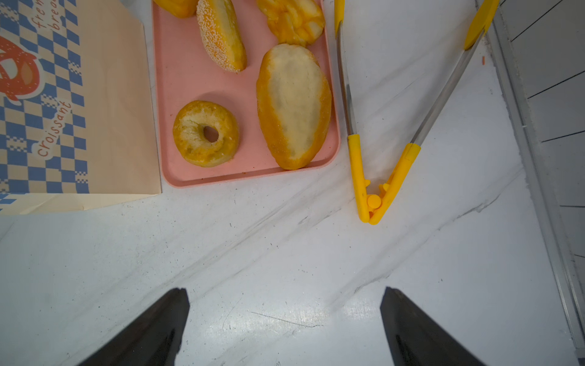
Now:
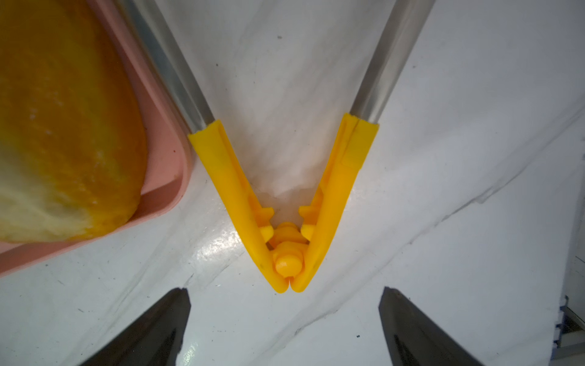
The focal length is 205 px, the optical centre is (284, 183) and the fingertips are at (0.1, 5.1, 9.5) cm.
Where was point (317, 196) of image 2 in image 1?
[390, 179]
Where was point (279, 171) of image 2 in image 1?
[371, 168]
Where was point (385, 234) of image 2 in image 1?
[423, 218]
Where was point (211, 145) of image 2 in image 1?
[356, 140]
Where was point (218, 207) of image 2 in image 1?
[337, 178]
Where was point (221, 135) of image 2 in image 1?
[358, 140]
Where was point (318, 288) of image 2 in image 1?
[379, 250]
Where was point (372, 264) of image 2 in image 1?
[415, 239]
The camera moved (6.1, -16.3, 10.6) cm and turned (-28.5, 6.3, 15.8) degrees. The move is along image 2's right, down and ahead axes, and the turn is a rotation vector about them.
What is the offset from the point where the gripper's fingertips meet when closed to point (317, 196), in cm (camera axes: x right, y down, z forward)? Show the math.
In image 1: (390, 179)
Lens distortion: small
Without the rotation = (390, 179) rotated by (28.5, -6.3, -15.8) degrees = (358, 39)
Parallax in y = 39 - 196 = -157 px
Pixels from centre = 39 - 183 = -144 px
Depth = (focal length × move down - pixels from centre × move ahead) / parallax = (205 × (-16.3) - (-144) × 10.6) / (-157) = (-3341.5 - (-1526.4)) / (-157) = -1815.1 / (-157) = 11.6 cm
Right of the camera = (x - centre x) × depth / focal length = (317 - 284) × 11.6 / 205 = 1.9 cm
Down from the camera = (y - centre y) × depth / focal length = (196 - 183) × 11.6 / 205 = 0.7 cm
Offset = (right, down, depth) - fingertips = (1.9, 0.7, 11.6) - (0.1, 5.1, 9.5) = (1.8, -4.4, 2.1) cm
If I closed now, would that point be between the fingertips? no
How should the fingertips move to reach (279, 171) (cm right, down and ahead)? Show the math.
In image 1: (371, 168)
Lens distortion: small
Without the rotation = (371, 168) rotated by (28.5, -6.3, -15.8) degrees = (336, 30)
Parallax in y = 30 - 171 = -141 px
Pixels from centre = 30 - 183 = -153 px
Depth = (focal length × move down - pixels from centre × move ahead) / parallax = (205 × (-16.3) - (-153) × 10.6) / (-141) = (-3341.5 - (-1621.8)) / (-141) = -1719.7 / (-141) = 12.2 cm
Right of the camera = (x - centre x) × depth / focal length = (279 - 284) × 12.2 / 205 = -0.3 cm
Down from the camera = (y - centre y) × depth / focal length = (171 - 183) × 12.2 / 205 = -0.7 cm
Offset = (right, down, depth) - fingertips = (-0.3, -0.7, 12.2) - (0.1, 5.1, 9.5) = (-0.4, -5.8, 2.7) cm
If I closed now, would that point be between the fingertips? no
